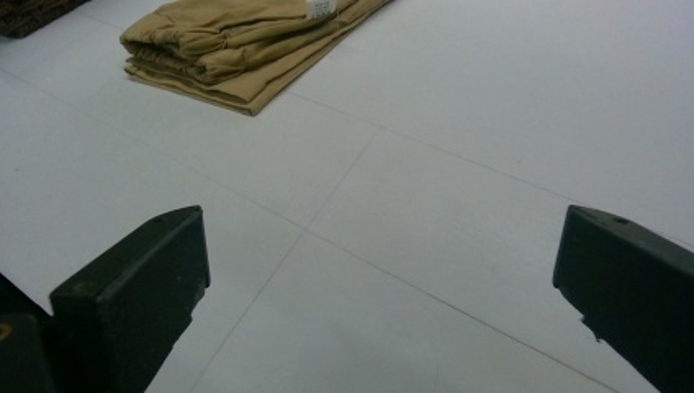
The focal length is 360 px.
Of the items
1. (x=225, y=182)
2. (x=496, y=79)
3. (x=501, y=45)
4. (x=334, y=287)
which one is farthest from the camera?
(x=501, y=45)

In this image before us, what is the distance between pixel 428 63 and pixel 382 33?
55mm

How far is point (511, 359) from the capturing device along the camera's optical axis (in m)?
0.165

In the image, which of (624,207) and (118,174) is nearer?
(624,207)

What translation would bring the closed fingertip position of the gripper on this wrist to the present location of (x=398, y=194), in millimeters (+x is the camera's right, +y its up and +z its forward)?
(23, 8, 107)

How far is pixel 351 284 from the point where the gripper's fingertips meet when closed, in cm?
8.7

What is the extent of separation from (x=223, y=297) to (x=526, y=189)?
7.35 inches

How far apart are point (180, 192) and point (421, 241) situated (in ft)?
0.503

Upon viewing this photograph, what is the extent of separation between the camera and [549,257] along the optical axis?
0.192 meters

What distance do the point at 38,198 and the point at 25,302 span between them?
7.3cm

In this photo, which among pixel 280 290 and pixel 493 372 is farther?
pixel 280 290

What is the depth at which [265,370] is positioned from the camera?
0.167 m

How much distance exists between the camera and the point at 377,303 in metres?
0.183

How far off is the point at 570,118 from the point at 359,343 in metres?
0.210

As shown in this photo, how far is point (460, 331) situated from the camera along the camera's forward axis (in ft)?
0.567

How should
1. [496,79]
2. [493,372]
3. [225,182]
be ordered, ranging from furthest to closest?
[496,79] > [225,182] > [493,372]

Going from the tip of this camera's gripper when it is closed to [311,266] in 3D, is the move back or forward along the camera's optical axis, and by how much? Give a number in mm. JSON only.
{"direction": "forward", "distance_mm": 83}

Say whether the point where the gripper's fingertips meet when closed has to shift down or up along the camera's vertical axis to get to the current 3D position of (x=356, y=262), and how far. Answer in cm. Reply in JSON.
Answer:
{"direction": "down", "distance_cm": 3.0}

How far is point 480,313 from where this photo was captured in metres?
0.177

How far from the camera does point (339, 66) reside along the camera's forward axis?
0.291 m

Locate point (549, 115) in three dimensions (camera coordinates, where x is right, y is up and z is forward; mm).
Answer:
(144, 57, 251)

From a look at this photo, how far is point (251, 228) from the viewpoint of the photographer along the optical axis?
0.211 metres

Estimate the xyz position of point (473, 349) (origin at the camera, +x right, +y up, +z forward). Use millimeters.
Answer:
(61, -73, 168)

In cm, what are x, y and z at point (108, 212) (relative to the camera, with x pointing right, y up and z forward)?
(-14.9, -1.0, 22.2)

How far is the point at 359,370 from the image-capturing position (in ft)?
0.544

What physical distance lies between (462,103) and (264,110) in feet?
0.480

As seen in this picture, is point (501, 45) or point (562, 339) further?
point (501, 45)
